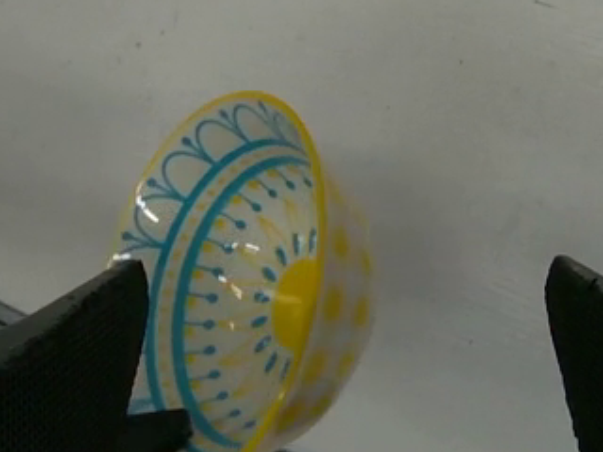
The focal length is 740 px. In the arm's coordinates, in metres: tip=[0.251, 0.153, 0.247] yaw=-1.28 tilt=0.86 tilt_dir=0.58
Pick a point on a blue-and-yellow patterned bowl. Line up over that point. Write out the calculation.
Blue-and-yellow patterned bowl: at (249, 243)
Going straight down, the gripper lands at: (498, 168)
Gap right in the image ≈ -0.070 m
Gap up in the image ≈ -0.019 m
Image right, in the arm's axes = (cos(yaw), sin(yaw)) = (cos(-1.28), sin(-1.28)) = (0.287, -0.958)
Image up, in the arm's axes = (-sin(yaw), cos(yaw)) = (0.958, 0.287)
Move = gap right * image right + gap up * image up = -0.070 * (0.287, -0.958) + (-0.019) * (0.958, 0.287) = (-0.038, 0.062) m
Target = tip + move = (0.251, 0.153) + (-0.038, 0.062) = (0.213, 0.215) m
Length of the move = sqrt((-0.038)^2 + 0.062^2) = 0.073 m
Lined up before moving (within 0.02 m)? 0.073 >= 0.02, so no
